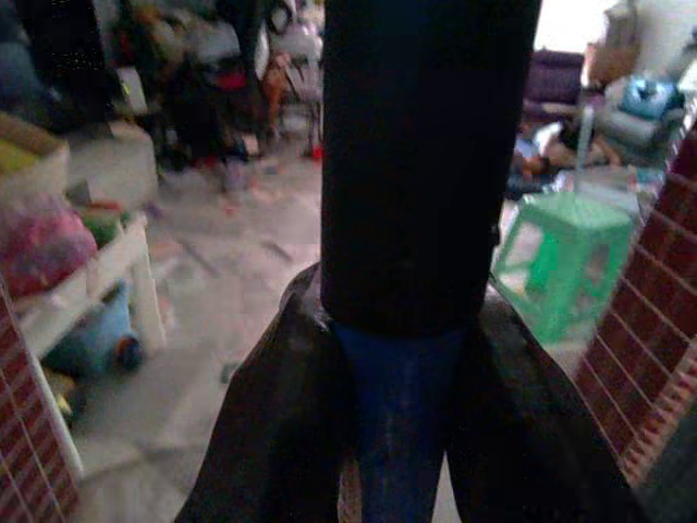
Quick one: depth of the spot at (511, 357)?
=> 62 millimetres
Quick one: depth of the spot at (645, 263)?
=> 431 millimetres
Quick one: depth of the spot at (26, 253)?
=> 581 millimetres
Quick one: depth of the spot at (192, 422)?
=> 813 millimetres
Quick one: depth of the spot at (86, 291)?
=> 663 millimetres
